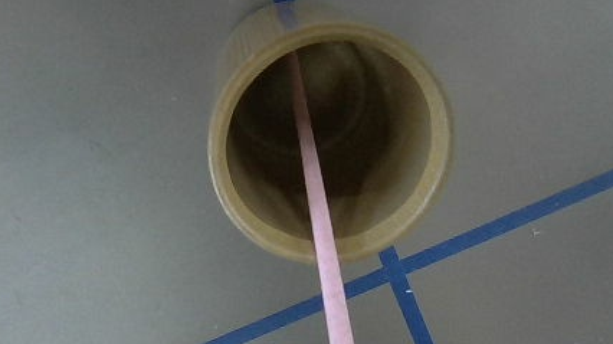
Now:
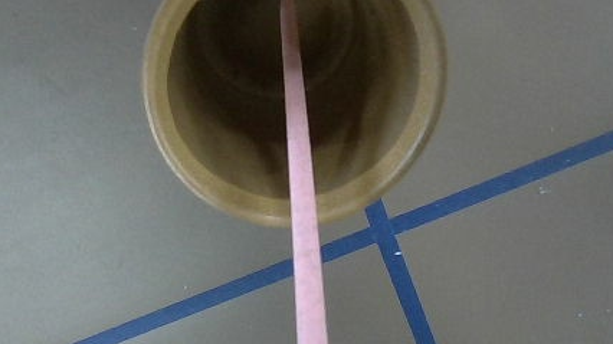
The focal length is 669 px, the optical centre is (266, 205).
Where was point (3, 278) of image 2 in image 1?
[51, 323]
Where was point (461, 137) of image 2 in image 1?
[461, 186]
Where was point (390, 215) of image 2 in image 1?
[401, 257]
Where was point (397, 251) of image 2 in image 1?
[408, 289]
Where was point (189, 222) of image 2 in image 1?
[220, 267]
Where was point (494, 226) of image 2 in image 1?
[493, 265]
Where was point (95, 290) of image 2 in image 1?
[134, 331]
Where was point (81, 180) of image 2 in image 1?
[124, 232]
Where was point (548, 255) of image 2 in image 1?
[544, 290]
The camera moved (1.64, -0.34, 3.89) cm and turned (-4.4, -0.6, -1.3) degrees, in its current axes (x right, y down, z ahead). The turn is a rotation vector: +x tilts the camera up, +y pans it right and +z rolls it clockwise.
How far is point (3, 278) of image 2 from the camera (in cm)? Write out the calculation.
Match in image 1: (51, 323)
Lens distortion: small
Corrected for the turn = (51, 323) rotated by (4.4, 0.6, 1.3) degrees = (59, 266)
Parallax in x = 59 − 3 = 56 px
Pixels from centre = 59 − 266 = -207 px
Depth = (focal length × move right − pixels from centre × move ahead) / parallax = (669 × 1.64 − (-207) × 3.89) / 56 = (1097.16 − (-805.23)) / 56 = 1902.39 / 56 = 34.0 cm
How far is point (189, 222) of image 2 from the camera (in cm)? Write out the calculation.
Match in image 1: (220, 267)
Lens distortion: small
Corrected for the turn = (220, 267) rotated by (4.4, 0.6, 1.3) degrees = (226, 214)
Parallax in x = 226 − 189 = 37 px
Pixels from centre = 226 − 266 = -40 px
Depth = (focal length × move right − pixels from centre × move ahead) / parallax = (669 × 1.64 − (-40) × 3.89) / 37 = (1097.16 − (-155.6)) / 37 = 1252.76 / 37 = 33.9 cm
